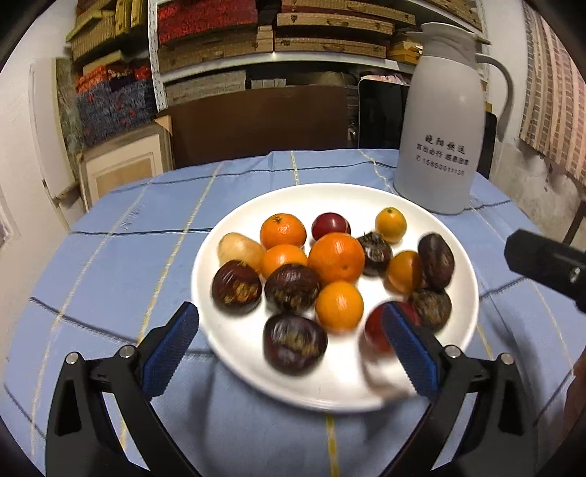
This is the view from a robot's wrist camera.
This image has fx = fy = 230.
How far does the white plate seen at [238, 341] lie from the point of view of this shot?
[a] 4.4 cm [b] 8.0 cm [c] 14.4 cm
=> c
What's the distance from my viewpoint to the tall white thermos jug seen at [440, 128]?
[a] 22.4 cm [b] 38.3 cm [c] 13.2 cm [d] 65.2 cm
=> a
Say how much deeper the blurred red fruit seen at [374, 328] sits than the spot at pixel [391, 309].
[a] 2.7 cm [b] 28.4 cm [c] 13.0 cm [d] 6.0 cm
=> a
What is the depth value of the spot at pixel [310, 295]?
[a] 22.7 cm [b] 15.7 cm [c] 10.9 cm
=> b
